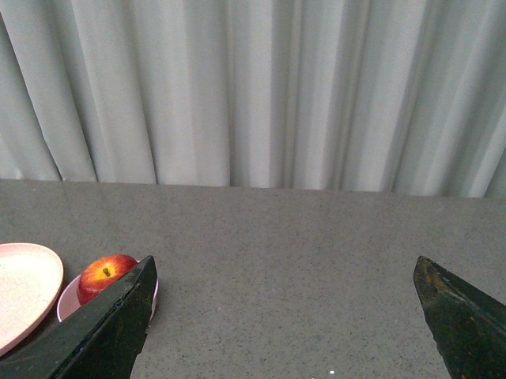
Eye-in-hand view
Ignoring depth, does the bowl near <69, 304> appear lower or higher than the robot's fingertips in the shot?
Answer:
Lower
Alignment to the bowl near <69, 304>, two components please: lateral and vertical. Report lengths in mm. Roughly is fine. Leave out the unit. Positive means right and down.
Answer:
-247, 257
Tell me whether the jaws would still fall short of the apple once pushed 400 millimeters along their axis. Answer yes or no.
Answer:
No
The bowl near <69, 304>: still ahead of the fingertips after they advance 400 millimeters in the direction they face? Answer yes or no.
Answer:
No
